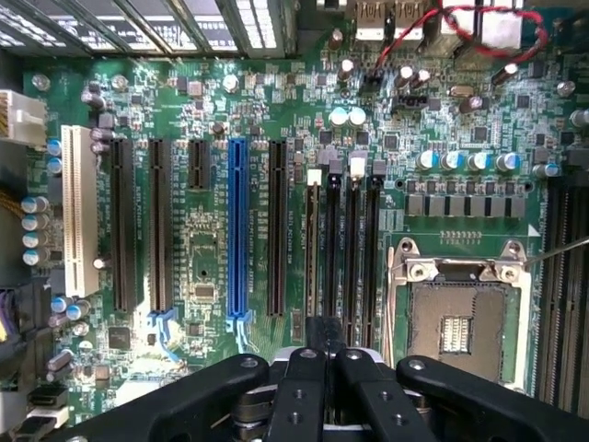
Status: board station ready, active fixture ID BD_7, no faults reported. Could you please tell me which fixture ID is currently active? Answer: The active fixture ID is BD_7.
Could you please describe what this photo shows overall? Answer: A green computer circuit board fills most of the view, with several long slots, a square metal-framed socket and many small components. A black gripper reaches in from the bottom edge, and a twisted red and black wire lies near the top right.
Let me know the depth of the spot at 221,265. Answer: 19.2 cm
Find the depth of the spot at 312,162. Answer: 18.6 cm
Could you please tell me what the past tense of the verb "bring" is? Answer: It is "brought".
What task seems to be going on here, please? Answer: The gripper seems to be working on a computer motherboard, perhaps to insert or remove a part in one of its slots.
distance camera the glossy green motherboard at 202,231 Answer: 19.0 cm
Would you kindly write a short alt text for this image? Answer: A black robotic gripper held over a green computer motherboard with black, white and blue slots.
